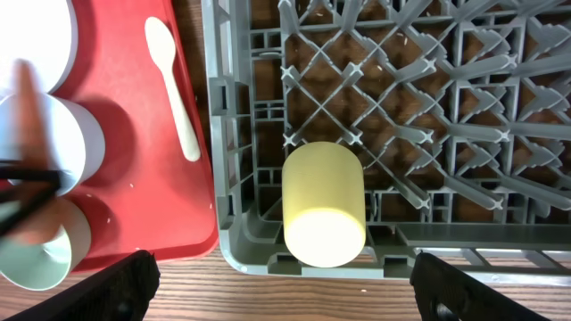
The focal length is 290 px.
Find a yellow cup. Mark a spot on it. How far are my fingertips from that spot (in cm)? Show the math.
Where the fingertips would meet: at (282, 265), depth ≈ 9.5 cm
Yellow cup: at (323, 204), depth ≈ 19.4 cm
Ahead = object depth - fingertip depth = 19.4 - 9.5 = 9.9 cm
Right of the fingertips ≈ 2.7 cm
Down from the fingertips ≈ -0.5 cm
Total distance = √(ahead² + right² + down²) = √(9.9² + 2.7² + (-0.5)²) = 10.3 cm
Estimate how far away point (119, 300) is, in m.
0.076
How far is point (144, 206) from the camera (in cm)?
36.0
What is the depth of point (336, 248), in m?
0.203
